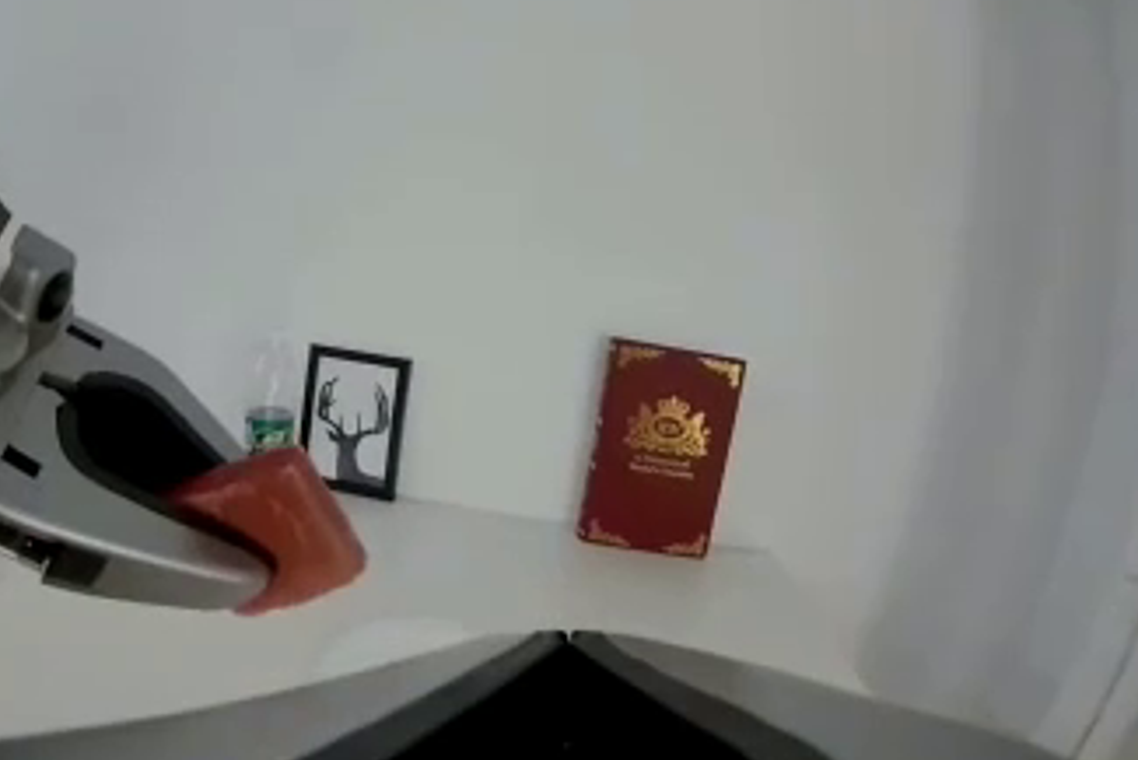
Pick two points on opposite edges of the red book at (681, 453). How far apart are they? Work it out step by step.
Actual size ≈ 17.6 cm
Edges: (597, 438), (728, 462)
Size in the image = √((728 - 597)² + (462 - 438)²) = 133 px
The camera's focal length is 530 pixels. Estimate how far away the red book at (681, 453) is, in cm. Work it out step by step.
Depth = focal length × actual size / size in the image = 530 × 17.6 / 133 = 70.1 cm
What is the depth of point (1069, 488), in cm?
71.8
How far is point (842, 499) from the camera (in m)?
0.73
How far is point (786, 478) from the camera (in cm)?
72.6
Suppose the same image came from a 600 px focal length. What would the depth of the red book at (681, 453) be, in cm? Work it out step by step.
Depth = focal length × actual size / size in the image = 600 × 17.6 / 133 = 79.4 cm
